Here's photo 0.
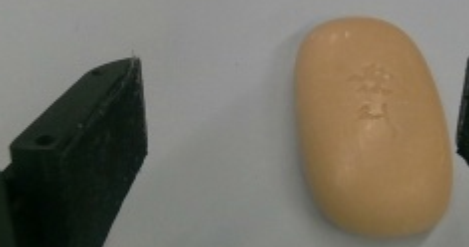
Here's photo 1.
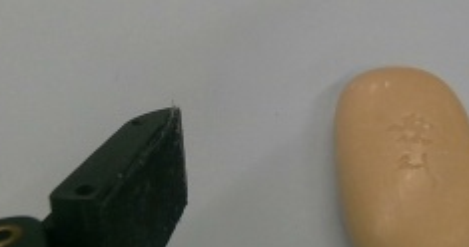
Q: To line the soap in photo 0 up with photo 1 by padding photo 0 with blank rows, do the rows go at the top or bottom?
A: top
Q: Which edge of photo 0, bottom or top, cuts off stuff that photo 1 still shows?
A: top
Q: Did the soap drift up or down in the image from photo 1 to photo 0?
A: up
